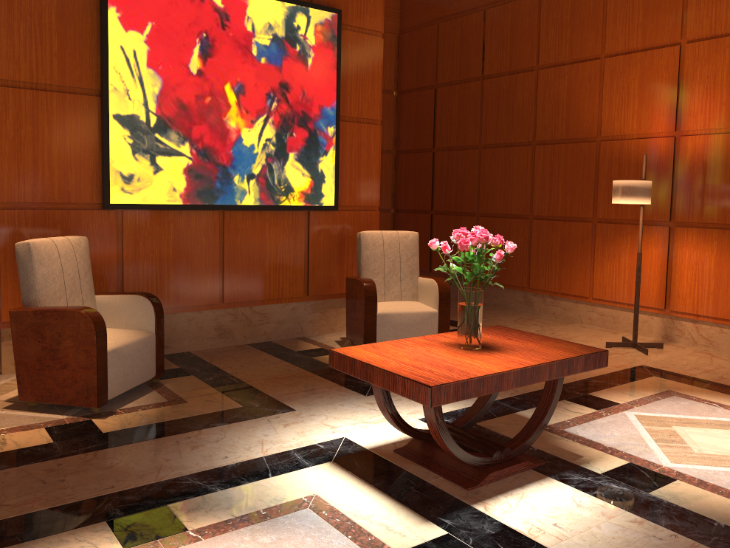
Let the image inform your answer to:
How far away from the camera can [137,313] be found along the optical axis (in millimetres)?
4260

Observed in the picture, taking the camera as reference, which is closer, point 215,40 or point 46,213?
point 46,213

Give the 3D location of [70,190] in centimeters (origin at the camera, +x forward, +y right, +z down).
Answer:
(454, -206, -58)

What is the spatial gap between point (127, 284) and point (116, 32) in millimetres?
1805

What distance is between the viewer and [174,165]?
4.89m

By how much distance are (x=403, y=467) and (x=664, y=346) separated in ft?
12.0

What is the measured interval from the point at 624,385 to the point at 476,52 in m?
4.62

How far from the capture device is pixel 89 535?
244 cm

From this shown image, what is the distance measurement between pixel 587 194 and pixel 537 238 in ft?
2.54

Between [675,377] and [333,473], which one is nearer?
[333,473]

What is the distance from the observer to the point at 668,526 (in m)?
2.60

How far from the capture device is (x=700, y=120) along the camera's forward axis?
18.4 feet

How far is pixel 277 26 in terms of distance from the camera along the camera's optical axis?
5.25 meters

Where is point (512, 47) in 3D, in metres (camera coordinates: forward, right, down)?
(7.20, 1.64, -2.52)

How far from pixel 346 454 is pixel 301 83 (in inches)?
132

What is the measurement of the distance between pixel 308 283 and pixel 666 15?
400cm

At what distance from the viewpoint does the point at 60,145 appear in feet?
14.7

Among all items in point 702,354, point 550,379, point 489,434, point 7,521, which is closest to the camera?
point 7,521

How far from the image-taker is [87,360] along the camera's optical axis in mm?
3666

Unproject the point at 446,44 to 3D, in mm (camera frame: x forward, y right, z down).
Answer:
(8044, 1011, -2852)

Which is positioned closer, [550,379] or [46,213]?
[550,379]

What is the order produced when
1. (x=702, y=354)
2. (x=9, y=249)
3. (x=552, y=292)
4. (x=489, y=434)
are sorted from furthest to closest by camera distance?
(x=552, y=292) > (x=702, y=354) > (x=9, y=249) > (x=489, y=434)

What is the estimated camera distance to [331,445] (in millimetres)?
3342
